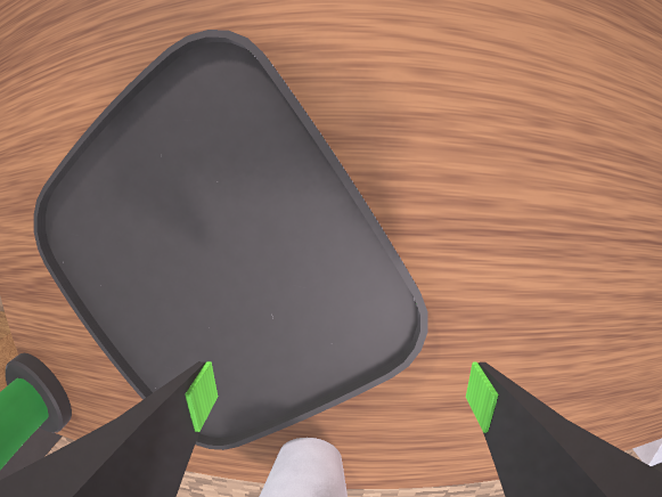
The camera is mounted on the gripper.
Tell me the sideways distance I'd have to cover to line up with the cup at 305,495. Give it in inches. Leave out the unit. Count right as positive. -0.8
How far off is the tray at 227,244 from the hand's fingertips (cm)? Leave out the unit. 12.0
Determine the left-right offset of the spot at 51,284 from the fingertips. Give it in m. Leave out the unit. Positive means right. -0.240
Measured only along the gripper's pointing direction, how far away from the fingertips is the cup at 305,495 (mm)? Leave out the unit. 33
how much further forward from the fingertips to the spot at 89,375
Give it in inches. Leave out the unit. 4.0
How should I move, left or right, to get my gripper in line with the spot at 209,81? left
